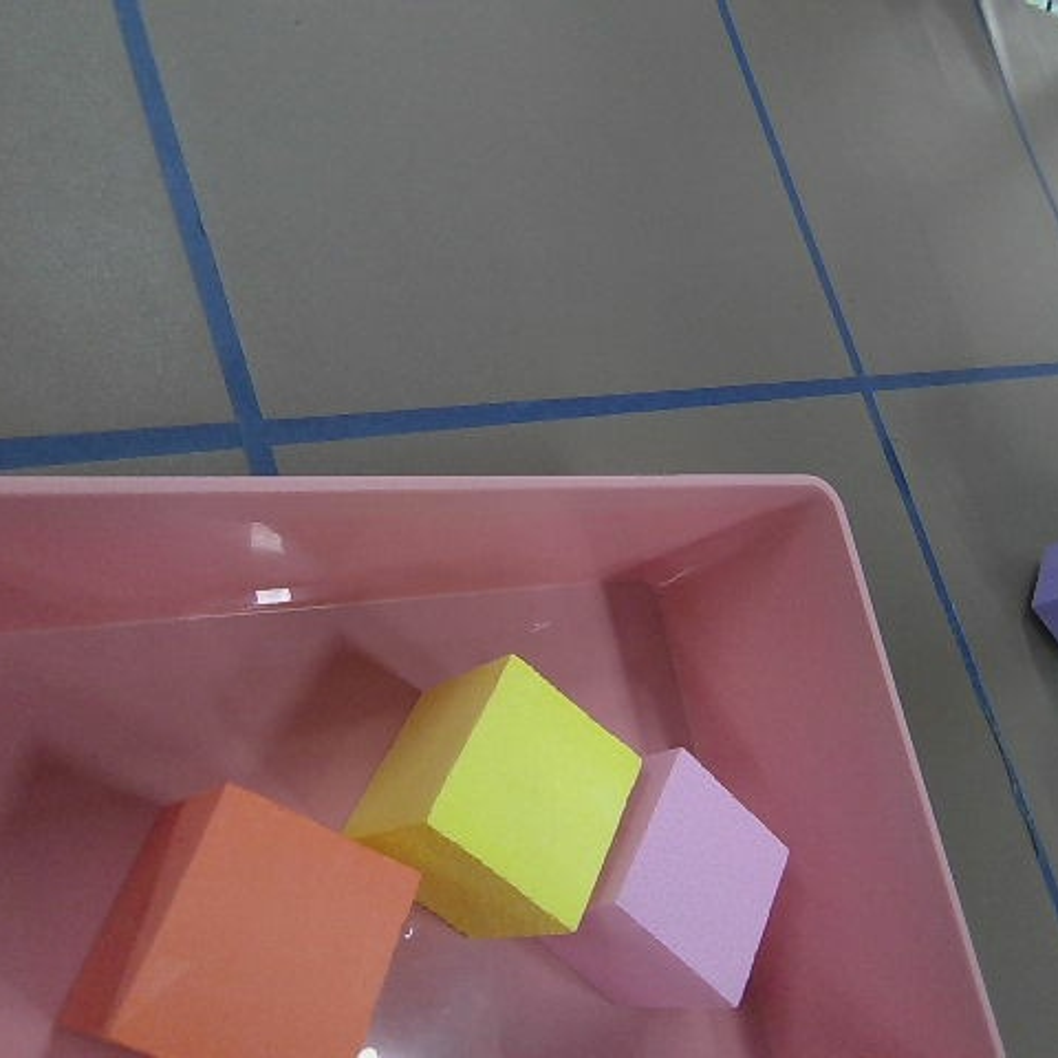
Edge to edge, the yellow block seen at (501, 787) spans 81 mm.
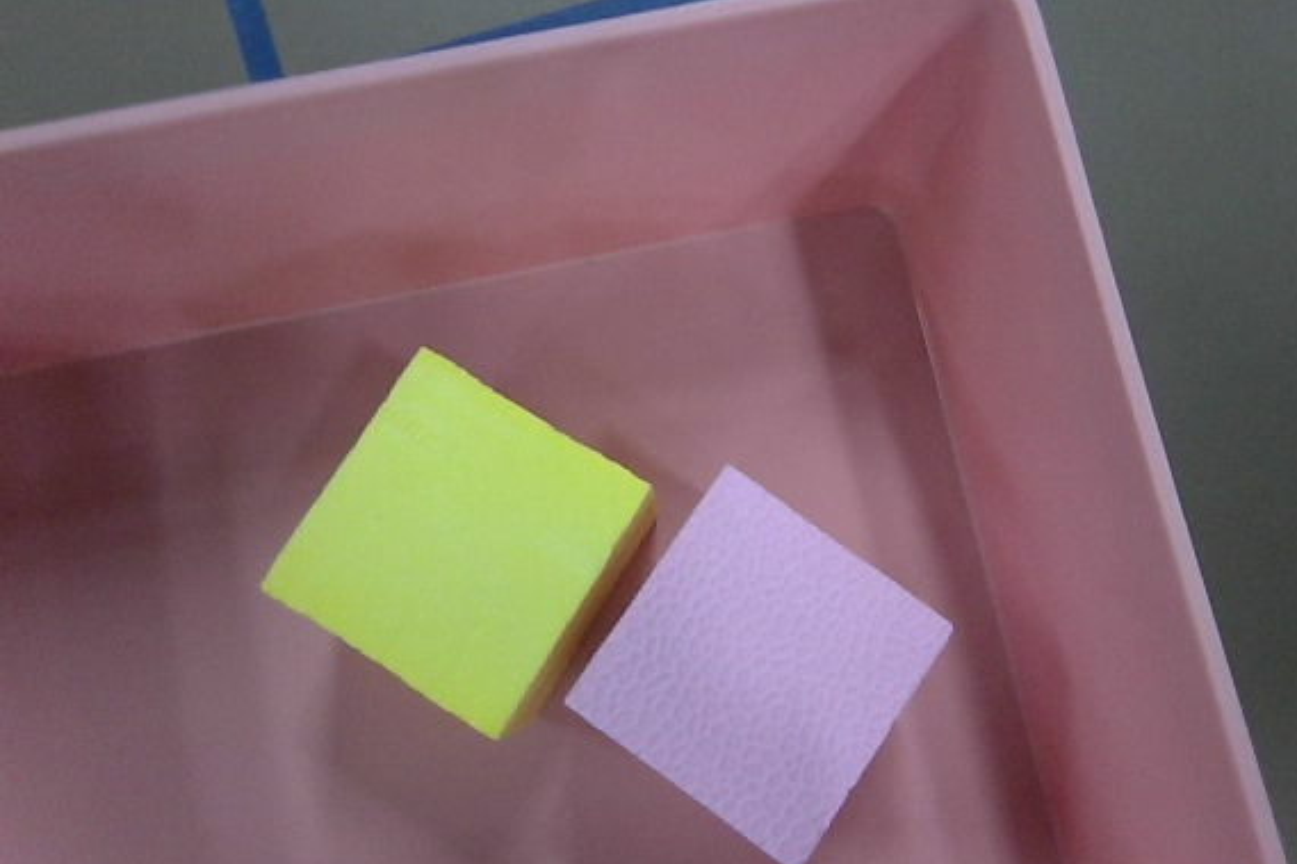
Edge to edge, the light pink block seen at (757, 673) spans 63 mm.
